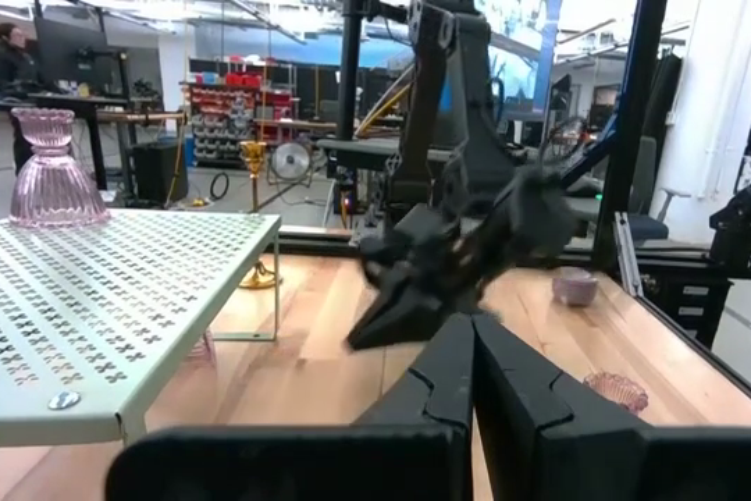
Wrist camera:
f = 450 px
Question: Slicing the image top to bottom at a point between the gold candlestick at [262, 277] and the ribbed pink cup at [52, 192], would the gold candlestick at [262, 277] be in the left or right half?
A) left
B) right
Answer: B

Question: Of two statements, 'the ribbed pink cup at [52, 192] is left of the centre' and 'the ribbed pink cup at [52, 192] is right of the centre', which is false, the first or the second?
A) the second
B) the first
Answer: A

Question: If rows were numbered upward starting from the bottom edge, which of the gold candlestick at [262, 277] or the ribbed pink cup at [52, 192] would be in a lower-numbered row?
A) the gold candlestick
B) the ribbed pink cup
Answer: A

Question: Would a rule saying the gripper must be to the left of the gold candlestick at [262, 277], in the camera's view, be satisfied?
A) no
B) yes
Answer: A

